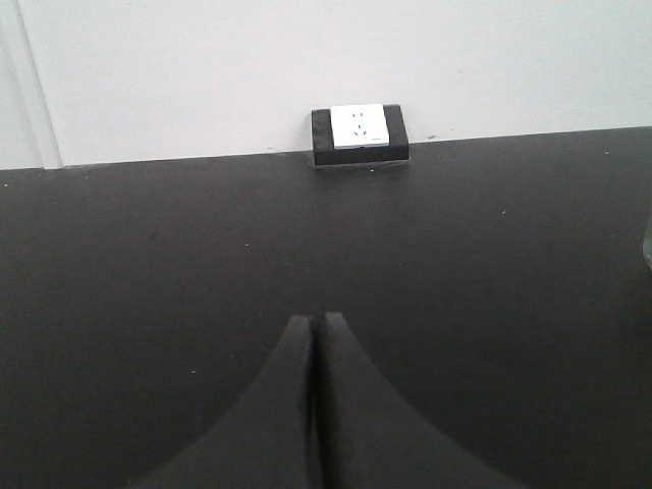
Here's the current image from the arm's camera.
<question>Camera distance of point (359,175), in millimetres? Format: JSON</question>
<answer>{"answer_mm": 729}</answer>
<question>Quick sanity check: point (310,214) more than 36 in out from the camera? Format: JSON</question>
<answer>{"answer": false}</answer>
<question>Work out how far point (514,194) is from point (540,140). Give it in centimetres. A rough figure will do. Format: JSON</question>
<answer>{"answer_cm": 25}</answer>
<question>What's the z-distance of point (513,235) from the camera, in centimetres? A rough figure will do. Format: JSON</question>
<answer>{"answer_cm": 53}</answer>
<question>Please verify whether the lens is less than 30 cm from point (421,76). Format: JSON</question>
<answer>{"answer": false}</answer>
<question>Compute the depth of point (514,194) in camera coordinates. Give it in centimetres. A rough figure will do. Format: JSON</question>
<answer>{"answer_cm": 63}</answer>
